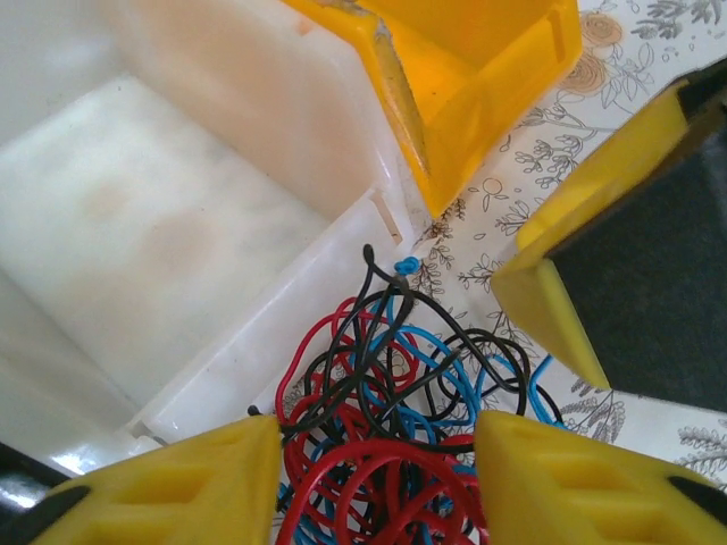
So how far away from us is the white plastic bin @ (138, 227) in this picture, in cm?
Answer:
17.8
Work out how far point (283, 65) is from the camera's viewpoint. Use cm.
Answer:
13.6
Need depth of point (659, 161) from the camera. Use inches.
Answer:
3.2
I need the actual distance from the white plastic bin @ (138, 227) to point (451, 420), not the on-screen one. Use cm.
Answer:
14.2
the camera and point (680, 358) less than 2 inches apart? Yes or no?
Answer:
no
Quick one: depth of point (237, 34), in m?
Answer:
0.140
